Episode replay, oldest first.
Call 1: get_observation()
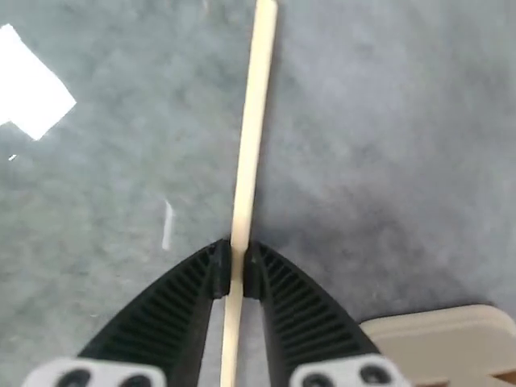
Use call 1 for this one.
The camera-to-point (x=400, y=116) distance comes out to 11.2 centimetres.
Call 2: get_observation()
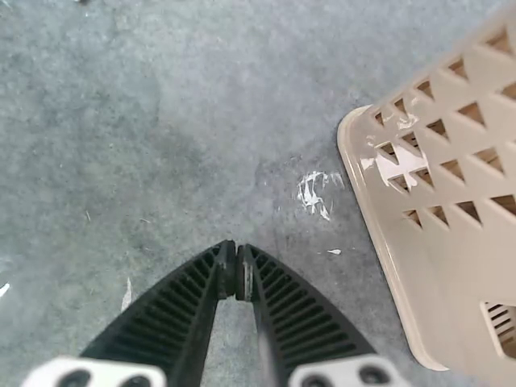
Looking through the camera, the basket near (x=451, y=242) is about 14.2 centimetres away.
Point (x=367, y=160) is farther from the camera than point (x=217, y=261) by 5.8 centimetres.
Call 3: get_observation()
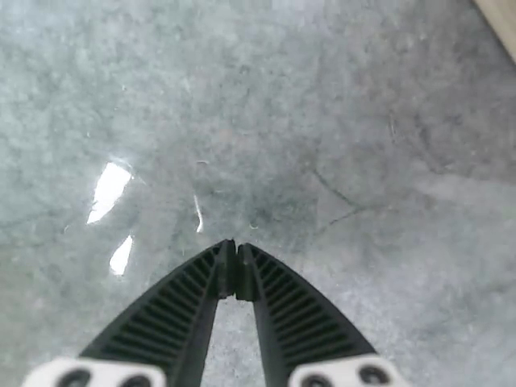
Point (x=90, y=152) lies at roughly 13.4 centimetres from the camera.
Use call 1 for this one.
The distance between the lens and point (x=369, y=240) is 12.4 centimetres.
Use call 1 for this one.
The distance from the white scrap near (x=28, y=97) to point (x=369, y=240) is 11.3 centimetres.
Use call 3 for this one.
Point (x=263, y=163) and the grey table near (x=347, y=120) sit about 3.4 centimetres from each other.
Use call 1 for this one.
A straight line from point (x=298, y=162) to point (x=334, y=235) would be 2.8 centimetres long.
